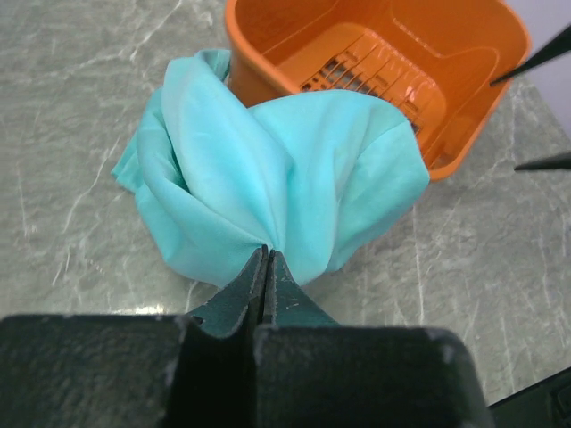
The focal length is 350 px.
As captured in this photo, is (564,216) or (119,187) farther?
(564,216)

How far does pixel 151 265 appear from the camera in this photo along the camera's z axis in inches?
14.69

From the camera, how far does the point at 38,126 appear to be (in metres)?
0.400

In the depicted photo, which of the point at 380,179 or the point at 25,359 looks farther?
the point at 380,179

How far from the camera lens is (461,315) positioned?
0.454 metres

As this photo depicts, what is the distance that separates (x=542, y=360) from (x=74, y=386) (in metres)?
0.589

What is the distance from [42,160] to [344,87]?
0.411 m

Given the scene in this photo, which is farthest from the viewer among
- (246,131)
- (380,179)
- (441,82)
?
(441,82)

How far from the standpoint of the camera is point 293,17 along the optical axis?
1.501ft

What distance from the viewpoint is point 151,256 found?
1.236ft

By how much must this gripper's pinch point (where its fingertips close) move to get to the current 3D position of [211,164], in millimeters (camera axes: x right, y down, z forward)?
(-37, -48, 56)

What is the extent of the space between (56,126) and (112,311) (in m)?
0.231

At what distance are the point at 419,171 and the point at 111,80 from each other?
0.406m

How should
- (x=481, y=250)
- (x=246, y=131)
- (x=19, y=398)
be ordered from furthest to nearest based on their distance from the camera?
(x=481, y=250), (x=246, y=131), (x=19, y=398)

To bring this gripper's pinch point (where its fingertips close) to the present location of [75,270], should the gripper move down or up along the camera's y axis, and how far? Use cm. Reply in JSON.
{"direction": "down", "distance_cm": 3.7}

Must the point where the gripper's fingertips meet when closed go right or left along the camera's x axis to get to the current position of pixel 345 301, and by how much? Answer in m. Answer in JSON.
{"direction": "right", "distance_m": 0.079}

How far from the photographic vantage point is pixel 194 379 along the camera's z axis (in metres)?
0.043

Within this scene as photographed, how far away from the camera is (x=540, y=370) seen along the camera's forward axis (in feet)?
1.490

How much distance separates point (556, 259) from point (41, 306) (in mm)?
692

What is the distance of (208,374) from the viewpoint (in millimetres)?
49

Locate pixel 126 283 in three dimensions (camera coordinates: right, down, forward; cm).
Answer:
(-16.3, 7.0, 35.9)

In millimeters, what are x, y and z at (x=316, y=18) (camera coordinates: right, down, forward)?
(47, -294, 513)

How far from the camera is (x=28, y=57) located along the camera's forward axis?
16.94 inches

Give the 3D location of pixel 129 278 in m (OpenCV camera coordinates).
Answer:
(-0.161, 0.065, 0.362)

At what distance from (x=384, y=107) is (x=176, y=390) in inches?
10.27

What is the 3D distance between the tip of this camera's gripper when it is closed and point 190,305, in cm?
24.9

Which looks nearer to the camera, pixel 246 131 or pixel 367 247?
pixel 246 131
